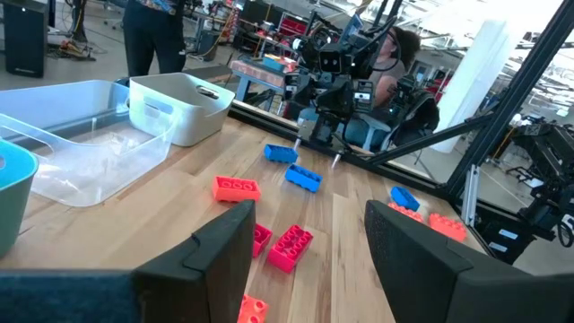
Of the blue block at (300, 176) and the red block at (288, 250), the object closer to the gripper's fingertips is the red block.
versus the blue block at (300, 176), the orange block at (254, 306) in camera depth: closer
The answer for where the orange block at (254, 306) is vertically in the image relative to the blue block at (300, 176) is down.
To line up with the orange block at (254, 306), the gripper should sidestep left.
